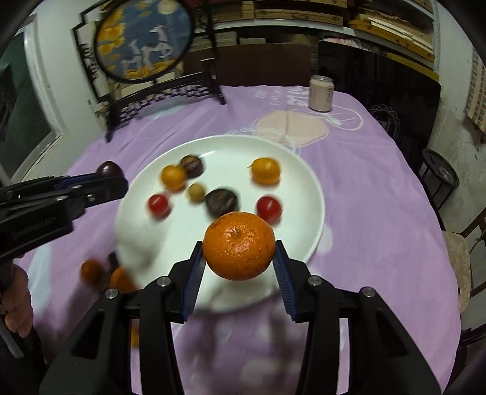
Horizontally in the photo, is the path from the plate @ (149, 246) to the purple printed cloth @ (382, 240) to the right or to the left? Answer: right
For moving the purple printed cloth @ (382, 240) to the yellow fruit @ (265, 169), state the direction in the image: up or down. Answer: up
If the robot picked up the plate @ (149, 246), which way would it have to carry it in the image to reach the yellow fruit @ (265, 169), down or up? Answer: up
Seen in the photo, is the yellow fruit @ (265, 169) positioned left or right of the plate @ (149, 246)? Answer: right
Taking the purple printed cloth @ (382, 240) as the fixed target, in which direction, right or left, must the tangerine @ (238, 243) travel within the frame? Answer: right
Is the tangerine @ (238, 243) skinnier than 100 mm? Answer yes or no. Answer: yes
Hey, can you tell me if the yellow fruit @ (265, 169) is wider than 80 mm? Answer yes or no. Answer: no
